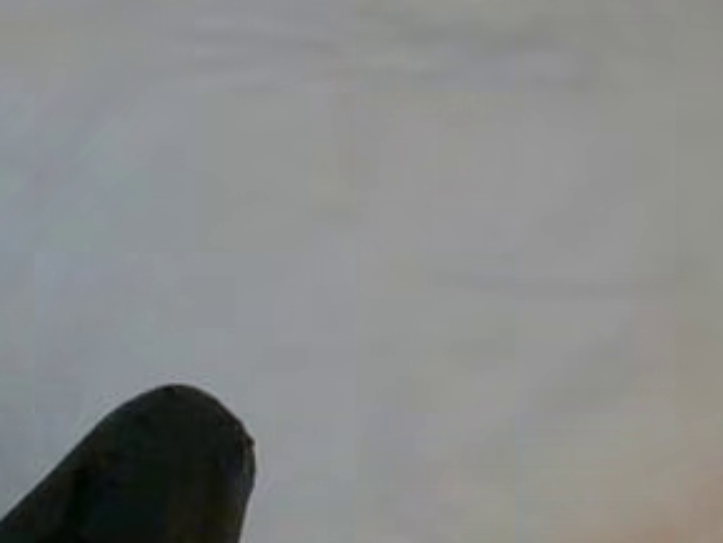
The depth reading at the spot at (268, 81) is 0.426 meters.
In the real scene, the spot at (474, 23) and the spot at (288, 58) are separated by 0.088 meters, point to point.
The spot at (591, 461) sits 0.280 meters from the camera.
